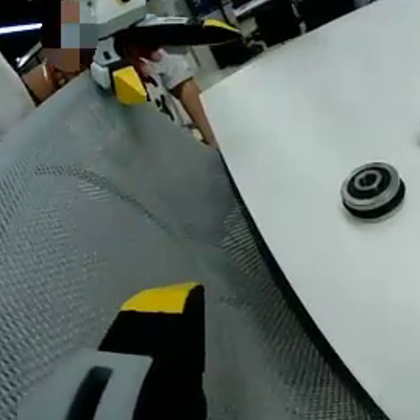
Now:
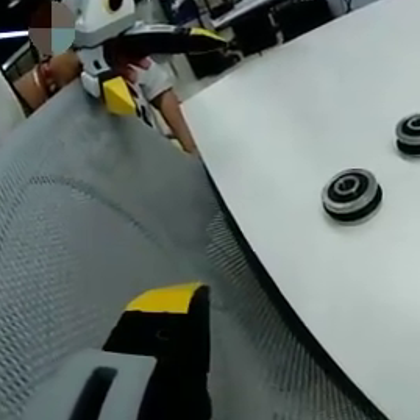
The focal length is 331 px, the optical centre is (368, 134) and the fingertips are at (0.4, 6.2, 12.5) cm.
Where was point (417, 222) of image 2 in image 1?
out of view
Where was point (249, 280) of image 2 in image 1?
[264, 275]
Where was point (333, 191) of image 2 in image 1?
[353, 186]
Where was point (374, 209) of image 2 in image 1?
[396, 205]
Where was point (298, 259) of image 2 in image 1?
[315, 256]
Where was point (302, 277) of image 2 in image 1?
[317, 274]
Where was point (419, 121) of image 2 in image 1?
out of view
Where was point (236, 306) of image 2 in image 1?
[250, 302]
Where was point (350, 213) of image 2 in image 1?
[371, 209]
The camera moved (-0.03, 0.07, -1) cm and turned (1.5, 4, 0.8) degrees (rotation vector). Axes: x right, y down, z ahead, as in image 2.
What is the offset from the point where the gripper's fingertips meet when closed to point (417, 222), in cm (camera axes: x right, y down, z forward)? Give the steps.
In image 1: out of view, so can't triangulate
Depth by eye ≈ 21.6 cm
Right of the camera ≈ 3.3 cm
Down from the camera ≈ 5.9 cm
Offset = (right, down, depth) - fingertips = (3.3, 5.9, 21.6) - (0.4, 6.2, 12.5) = (2.9, -0.3, 9.1) cm
Is that point where the fingertips would close? no
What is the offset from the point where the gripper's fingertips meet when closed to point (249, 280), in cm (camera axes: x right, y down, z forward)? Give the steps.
In image 1: (264, 275)
Lens distortion: too large to triangulate
Depth by eye ≈ 23.0 cm
Right of the camera ≈ -9.4 cm
Down from the camera ≈ 11.4 cm
Offset = (right, down, depth) - fingertips = (-9.4, 11.4, 23.0) - (0.4, 6.2, 12.5) = (-9.8, 5.2, 10.5) cm
Is that point where the fingertips would close? no
